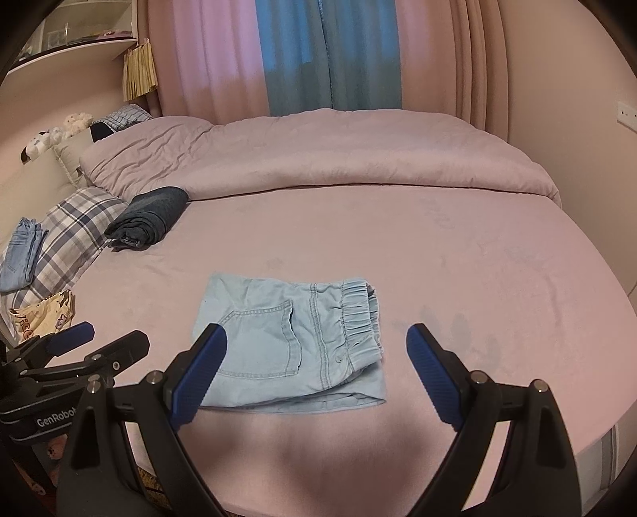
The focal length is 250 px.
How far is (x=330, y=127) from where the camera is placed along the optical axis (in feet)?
2.882

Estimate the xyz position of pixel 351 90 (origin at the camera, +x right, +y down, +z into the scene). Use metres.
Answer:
(0.162, -0.919, 1.064)

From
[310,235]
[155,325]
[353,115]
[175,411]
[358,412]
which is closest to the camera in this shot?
[175,411]

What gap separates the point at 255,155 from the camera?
0.708m

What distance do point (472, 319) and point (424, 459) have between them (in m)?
0.203

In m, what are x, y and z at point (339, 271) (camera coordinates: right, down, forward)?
(0.029, 0.014, 0.397)

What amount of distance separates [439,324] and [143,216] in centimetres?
67.8

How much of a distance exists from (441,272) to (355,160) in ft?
1.240

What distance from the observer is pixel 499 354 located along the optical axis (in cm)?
24.6

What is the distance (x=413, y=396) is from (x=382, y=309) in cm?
13.1

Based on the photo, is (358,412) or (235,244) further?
(235,244)

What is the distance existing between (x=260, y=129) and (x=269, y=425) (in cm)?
111.7

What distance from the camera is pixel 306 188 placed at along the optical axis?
64.9 centimetres

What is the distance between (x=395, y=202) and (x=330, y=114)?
0.724 meters

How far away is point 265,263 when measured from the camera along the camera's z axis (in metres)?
0.435

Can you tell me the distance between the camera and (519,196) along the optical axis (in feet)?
1.734

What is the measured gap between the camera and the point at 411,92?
1043 millimetres

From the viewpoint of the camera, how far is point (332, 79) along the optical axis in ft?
3.380

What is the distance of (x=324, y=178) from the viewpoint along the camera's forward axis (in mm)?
622

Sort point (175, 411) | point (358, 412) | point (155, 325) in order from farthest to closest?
1. point (155, 325)
2. point (358, 412)
3. point (175, 411)

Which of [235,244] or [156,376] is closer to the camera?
[156,376]

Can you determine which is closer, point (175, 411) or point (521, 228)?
point (175, 411)

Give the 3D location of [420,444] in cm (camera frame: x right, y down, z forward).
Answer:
(10.4, 19.1, 18.9)
